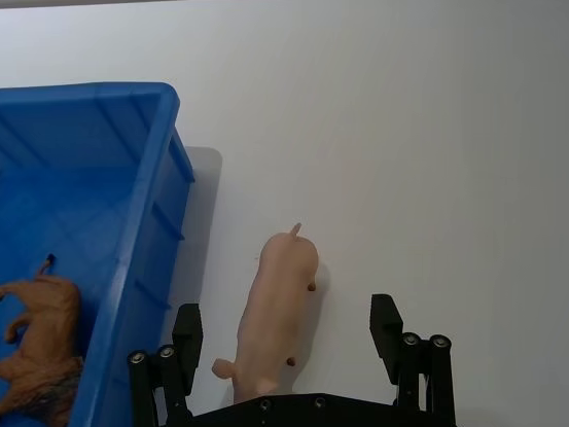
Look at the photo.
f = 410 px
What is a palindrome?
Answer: A palindrome is a word or phrase that reads the same forwards and backwards.
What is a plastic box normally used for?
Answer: Storing or carrying things
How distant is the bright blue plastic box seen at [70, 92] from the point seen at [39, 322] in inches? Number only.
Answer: 5.6
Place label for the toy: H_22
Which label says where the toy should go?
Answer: H_22
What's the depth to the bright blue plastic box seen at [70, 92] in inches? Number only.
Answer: 9.9
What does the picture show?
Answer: A black gripper is over a pinkish toy pig on a white table, beside a blue plastic box holding a brown toy animal.
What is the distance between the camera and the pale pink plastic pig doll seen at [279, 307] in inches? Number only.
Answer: 7.7
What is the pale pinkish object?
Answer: A toy pig
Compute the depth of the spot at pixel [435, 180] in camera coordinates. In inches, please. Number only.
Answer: 11.1
